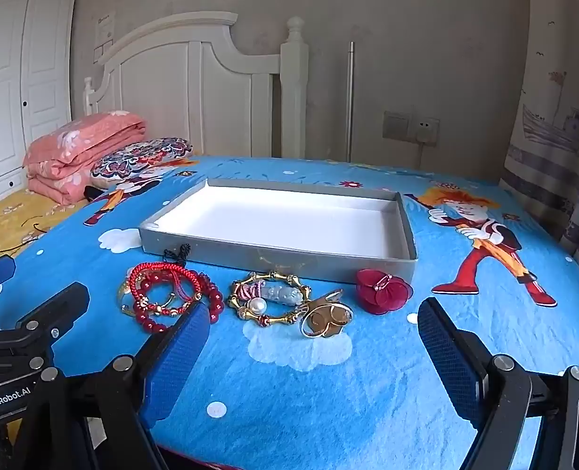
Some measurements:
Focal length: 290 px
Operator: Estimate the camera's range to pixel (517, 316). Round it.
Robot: 20 cm.
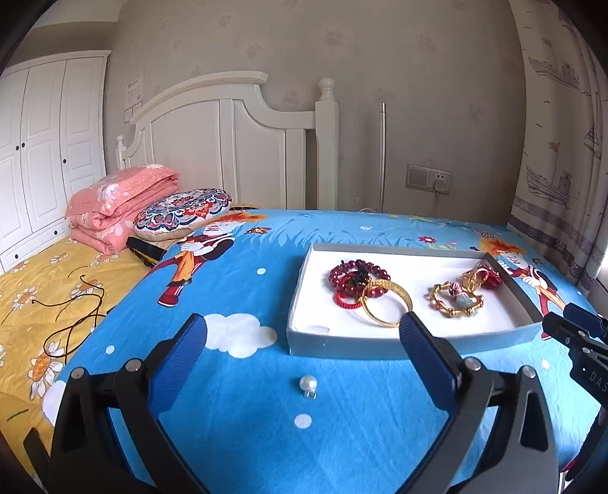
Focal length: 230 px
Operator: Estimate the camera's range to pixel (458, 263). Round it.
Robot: 31 cm.
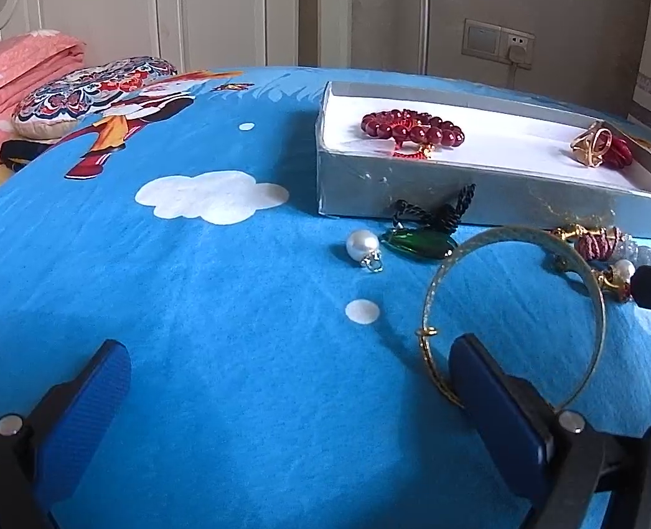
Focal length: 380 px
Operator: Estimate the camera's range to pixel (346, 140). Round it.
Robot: 26 cm.
